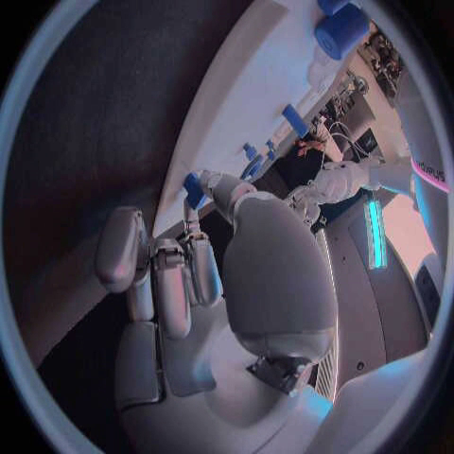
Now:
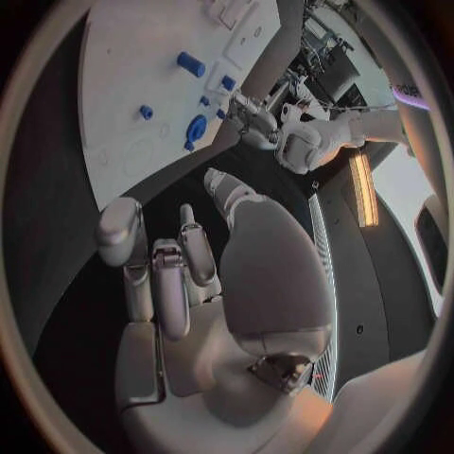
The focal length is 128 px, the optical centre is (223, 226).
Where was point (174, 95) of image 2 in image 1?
[260, 137]
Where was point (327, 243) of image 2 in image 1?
[333, 279]
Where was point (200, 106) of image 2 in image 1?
[265, 148]
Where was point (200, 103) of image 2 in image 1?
[266, 145]
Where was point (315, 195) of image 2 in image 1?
[322, 230]
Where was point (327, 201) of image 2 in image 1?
[335, 238]
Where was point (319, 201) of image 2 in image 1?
[326, 237]
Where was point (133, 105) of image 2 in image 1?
[241, 139]
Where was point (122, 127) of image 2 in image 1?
[221, 158]
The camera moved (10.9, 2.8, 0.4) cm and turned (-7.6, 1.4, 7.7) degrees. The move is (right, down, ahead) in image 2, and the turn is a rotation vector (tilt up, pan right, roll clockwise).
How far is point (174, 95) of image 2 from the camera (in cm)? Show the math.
Same point in image 1: (260, 137)
Lens distortion: too large to triangulate
Depth ≈ 14.6 cm
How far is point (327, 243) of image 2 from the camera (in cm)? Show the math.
Same point in image 1: (333, 279)
Lens distortion: too large to triangulate
Depth ≈ 145.9 cm
